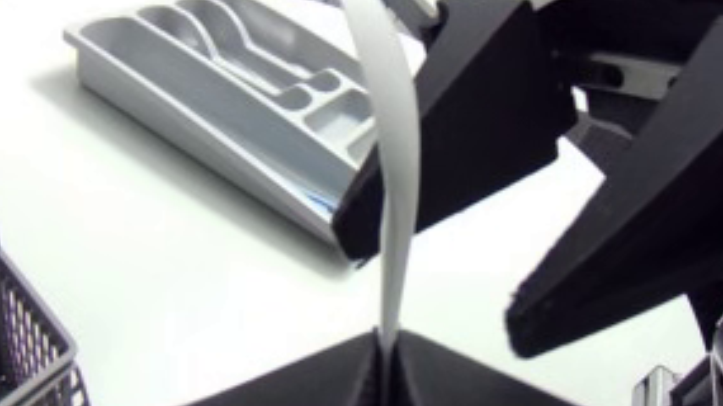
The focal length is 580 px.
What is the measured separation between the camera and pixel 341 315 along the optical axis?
16.87 inches

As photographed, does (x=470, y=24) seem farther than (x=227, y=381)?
No

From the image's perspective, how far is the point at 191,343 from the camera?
36.0 centimetres

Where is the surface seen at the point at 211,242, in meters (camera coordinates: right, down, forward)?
(-0.117, 0.031, 0.438)

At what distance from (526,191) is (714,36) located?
24.00 inches

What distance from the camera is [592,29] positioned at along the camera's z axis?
143 mm

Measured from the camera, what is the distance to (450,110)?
0.435ft

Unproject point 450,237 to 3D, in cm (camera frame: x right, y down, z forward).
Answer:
(8.6, 3.3, 55.6)

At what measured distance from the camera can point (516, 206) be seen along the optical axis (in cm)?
64.5

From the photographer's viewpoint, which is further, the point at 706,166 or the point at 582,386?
the point at 582,386

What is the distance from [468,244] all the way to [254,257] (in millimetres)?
218

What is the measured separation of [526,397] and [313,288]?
38.4 cm

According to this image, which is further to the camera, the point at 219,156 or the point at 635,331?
the point at 635,331

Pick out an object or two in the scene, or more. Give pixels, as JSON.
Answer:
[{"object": "organizer", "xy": [232, 74]}, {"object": "spoon", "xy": [374, 87]}]

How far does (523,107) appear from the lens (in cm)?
15.2

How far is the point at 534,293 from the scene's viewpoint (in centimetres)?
8.1

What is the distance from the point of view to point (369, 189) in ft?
0.431

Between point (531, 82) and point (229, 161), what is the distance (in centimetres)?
36.3
